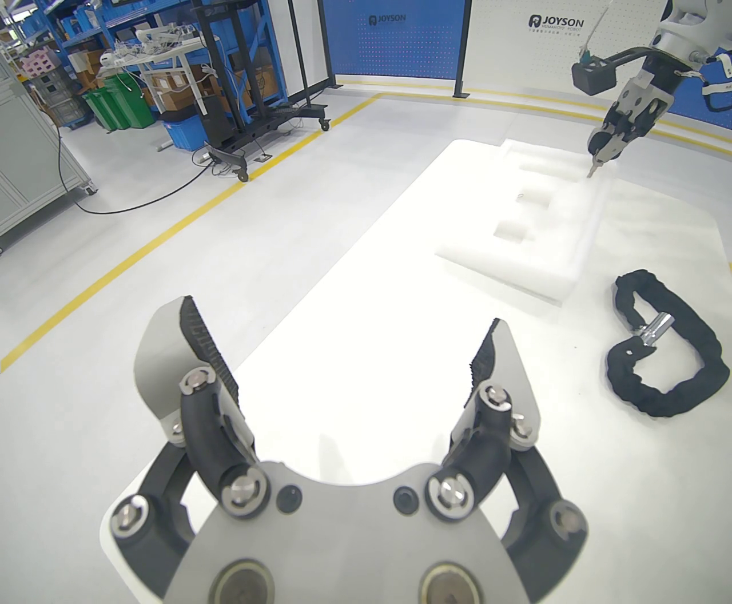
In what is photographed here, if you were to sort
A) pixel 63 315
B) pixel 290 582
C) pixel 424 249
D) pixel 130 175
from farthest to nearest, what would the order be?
pixel 130 175 > pixel 63 315 > pixel 424 249 > pixel 290 582

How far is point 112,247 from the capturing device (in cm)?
159.5

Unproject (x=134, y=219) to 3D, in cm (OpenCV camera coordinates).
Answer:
(-144.4, -58.2, 177.4)

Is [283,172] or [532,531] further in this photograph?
[283,172]

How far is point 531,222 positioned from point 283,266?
1.101 metres

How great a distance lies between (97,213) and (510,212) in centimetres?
261.2

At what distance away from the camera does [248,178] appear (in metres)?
1.956

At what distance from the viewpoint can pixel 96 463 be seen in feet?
2.780

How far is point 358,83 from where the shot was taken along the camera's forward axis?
310.9 centimetres

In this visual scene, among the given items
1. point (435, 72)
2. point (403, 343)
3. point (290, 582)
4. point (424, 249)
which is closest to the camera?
point (290, 582)

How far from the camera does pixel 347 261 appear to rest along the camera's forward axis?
18.15 inches

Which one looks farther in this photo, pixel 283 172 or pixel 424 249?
pixel 283 172

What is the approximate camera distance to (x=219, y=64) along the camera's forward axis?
176.9 centimetres

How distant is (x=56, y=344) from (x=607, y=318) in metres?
1.904

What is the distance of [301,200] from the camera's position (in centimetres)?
170.6

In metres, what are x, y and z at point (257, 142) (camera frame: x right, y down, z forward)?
(-0.805, -1.436, 2.352)

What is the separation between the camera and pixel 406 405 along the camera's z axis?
12.27 inches

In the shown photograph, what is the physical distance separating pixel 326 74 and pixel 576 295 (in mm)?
3918

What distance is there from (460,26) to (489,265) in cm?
310.3

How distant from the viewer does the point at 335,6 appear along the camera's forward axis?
2584 mm

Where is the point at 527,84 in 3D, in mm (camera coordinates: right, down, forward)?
(1620, -2012, 2325)

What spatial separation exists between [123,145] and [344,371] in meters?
3.941

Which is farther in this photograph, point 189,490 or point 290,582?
point 189,490
